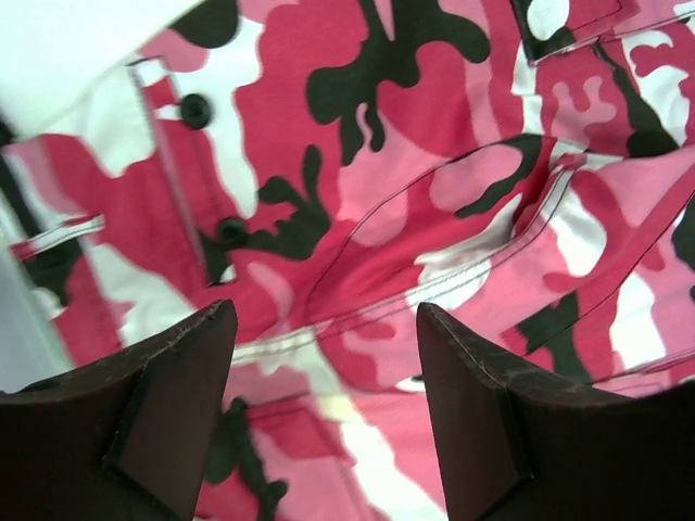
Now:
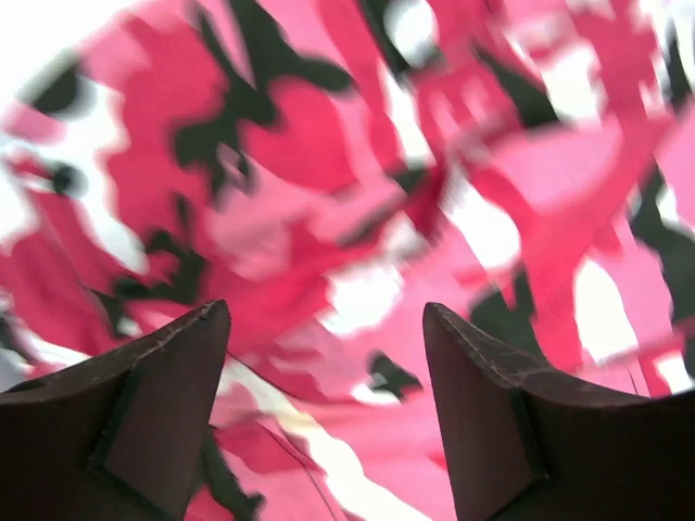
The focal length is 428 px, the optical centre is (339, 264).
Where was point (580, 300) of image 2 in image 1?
[617, 306]
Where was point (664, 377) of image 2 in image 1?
hidden
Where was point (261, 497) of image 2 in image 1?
[287, 484]
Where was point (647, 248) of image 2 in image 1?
[684, 262]
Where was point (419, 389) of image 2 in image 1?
hidden
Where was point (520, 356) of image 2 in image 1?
on the gripper
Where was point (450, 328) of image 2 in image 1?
on the gripper
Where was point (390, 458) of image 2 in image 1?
[422, 451]
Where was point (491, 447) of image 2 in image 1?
on the gripper
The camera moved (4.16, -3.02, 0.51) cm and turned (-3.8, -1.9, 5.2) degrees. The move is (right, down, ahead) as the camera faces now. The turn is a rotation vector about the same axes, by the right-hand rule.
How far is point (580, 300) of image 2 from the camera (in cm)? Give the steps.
Same point in image 1: (617, 306)
Lens distortion: small
Without the rotation = (617, 306) rotated by (3.8, 1.9, -5.2) degrees = (638, 252)
Disparity in x = 638 - 580 = 58 px
Pixels from centre = 638 - 339 = 299 px
Depth = (focal length * move right - pixels from centre * move ahead) / disparity = (428 * 4.16 - 299 * 0.51) / 58 = (1780.48 - 152.49) / 58 = 1627.99 / 58 = 28.1 cm
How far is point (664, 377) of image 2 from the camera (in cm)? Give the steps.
Same point in image 1: hidden, so can't triangulate
Depth by eye: about 29.2 cm
